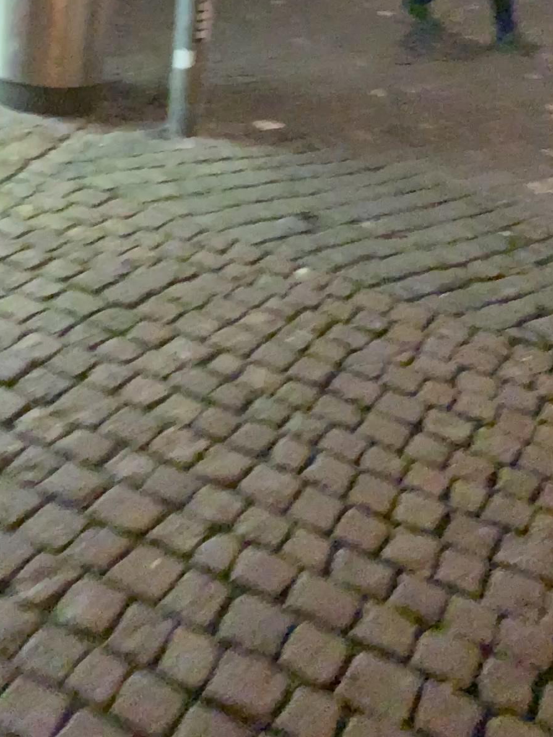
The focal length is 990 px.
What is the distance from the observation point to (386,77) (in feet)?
15.7

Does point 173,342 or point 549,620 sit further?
point 173,342

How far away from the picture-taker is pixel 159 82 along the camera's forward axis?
4026 millimetres

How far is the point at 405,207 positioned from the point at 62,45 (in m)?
1.33

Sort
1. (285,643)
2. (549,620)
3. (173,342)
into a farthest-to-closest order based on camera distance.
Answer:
(173,342)
(549,620)
(285,643)

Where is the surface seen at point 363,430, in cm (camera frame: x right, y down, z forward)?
(19, 13, 220)

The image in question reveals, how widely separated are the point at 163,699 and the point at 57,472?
543 millimetres

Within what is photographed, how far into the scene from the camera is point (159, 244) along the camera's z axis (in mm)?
2775

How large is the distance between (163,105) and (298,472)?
209cm

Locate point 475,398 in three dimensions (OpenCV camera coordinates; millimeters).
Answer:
(474, 69, 2386)

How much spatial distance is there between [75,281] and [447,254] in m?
1.20

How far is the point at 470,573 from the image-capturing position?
1869mm

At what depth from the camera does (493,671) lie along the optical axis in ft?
5.49

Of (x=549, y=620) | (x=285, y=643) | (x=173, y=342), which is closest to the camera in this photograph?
(x=285, y=643)

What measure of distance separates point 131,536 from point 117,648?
25 cm

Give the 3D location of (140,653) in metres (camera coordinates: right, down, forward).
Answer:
(-0.21, 0.44, 1.59)

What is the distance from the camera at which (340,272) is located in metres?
2.83

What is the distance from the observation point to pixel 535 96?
488 centimetres

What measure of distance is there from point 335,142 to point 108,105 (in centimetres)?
90

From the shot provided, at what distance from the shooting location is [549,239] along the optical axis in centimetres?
332

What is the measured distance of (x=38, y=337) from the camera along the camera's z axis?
227cm

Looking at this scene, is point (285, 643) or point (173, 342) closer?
point (285, 643)
